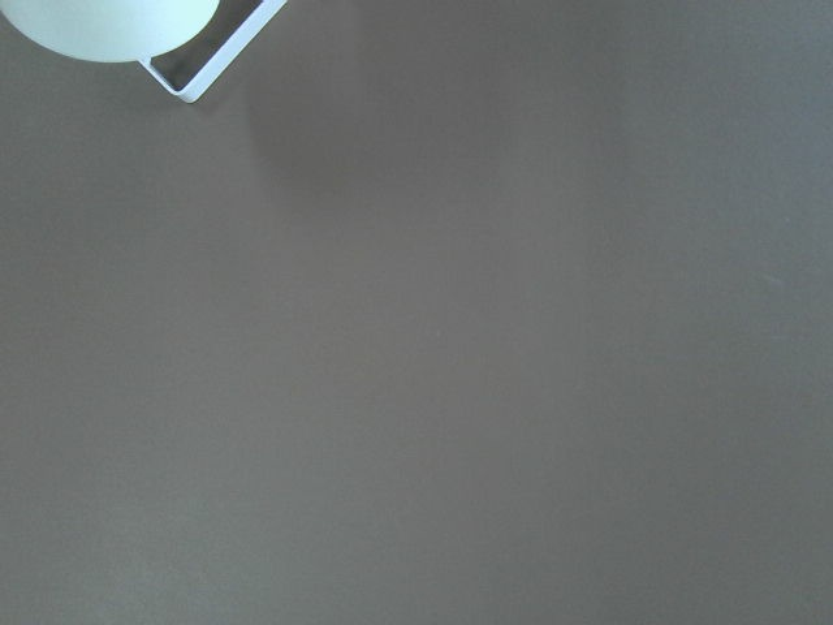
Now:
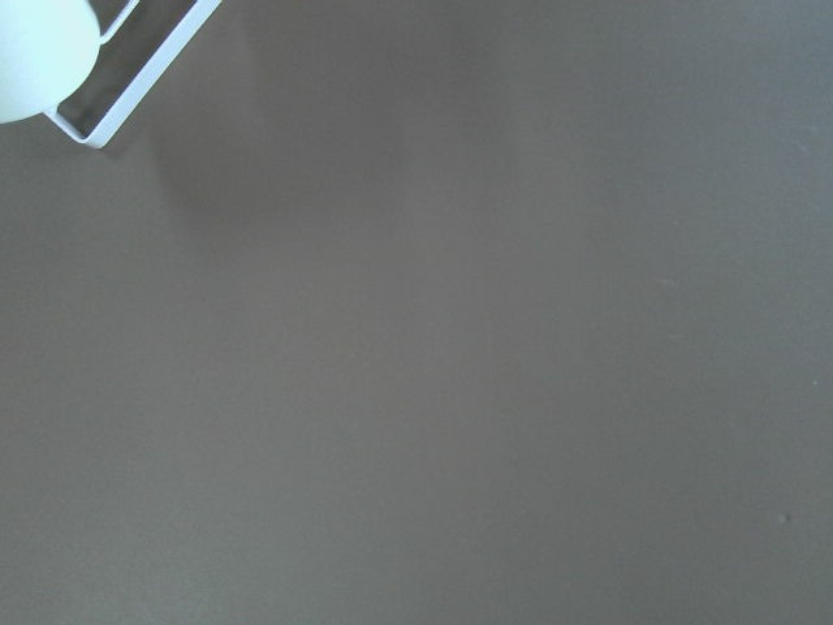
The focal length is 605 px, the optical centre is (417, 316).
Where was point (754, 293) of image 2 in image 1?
out of view
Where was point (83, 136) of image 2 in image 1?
[176, 89]
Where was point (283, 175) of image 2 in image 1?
[376, 142]
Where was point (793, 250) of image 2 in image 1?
out of view
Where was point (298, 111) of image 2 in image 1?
[396, 78]
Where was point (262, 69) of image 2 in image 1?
[362, 33]
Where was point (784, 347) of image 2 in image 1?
out of view
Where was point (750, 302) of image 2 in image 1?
out of view
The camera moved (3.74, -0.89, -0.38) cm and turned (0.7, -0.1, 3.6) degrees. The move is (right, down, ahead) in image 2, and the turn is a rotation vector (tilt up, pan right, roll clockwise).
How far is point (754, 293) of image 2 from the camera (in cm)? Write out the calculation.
Same point in image 1: out of view, so can't triangulate
Estimated depth ≈ 27.3 cm
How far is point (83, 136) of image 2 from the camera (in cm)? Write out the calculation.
Same point in image 1: (176, 89)
Lens distortion: small
With the camera's turn undone = (176, 89) rotated by (-0.7, 0.1, -3.6) degrees = (165, 113)
Shift in x = 165 - 83 = 82 px
Pixels from centre = 165 - 417 = -252 px
Depth = (focal length · move right - pixels from centre · move ahead) / shift = (605 · 3.74 - (-252) · (-0.38)) / 82 = (2262.7 - 95.76) / 82 = 2166.94 / 82 = 26.4 cm
